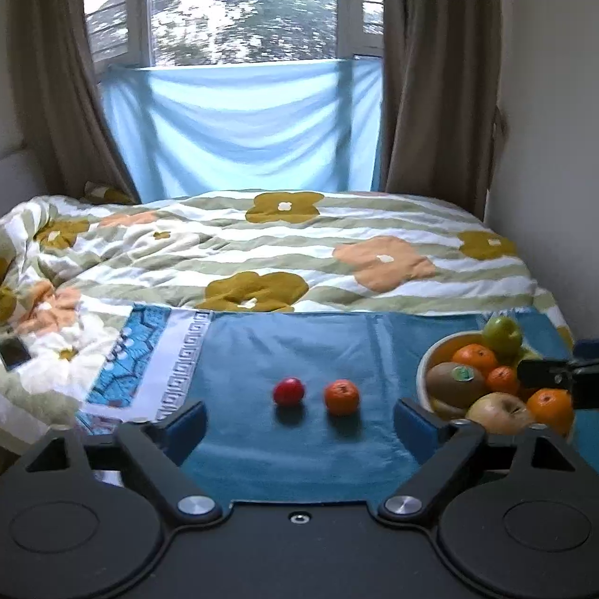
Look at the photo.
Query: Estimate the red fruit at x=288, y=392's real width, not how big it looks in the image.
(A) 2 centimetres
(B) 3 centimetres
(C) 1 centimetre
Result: (B)
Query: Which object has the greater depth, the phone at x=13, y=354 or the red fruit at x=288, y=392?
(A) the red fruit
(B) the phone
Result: (B)
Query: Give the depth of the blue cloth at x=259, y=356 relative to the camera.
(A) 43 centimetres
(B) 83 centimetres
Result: (A)
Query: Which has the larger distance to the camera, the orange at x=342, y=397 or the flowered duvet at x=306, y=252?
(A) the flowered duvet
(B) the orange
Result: (A)
